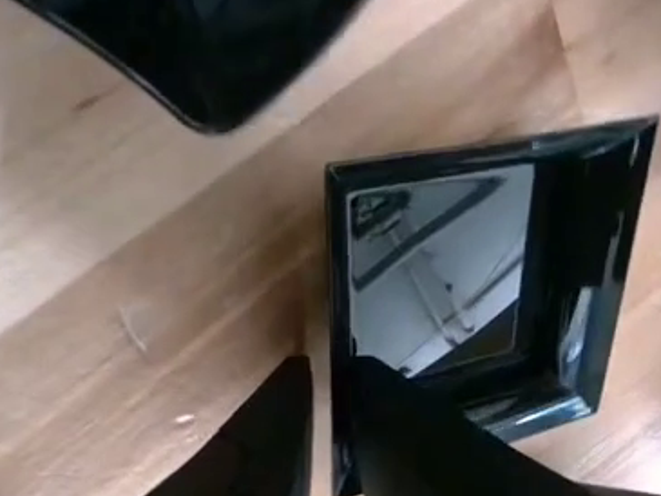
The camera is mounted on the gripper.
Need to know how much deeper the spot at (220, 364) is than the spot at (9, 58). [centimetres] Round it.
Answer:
3 centimetres.
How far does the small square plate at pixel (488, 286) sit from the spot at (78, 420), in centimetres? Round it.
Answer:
8 centimetres.
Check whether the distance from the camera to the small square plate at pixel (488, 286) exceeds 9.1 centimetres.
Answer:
Yes.
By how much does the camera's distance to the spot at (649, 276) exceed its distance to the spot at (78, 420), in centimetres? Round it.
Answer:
5 centimetres.
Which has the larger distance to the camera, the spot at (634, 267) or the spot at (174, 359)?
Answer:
The spot at (634, 267).
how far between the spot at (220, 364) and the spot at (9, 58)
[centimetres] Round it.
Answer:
6 centimetres.
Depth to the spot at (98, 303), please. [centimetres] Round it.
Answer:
9 centimetres.
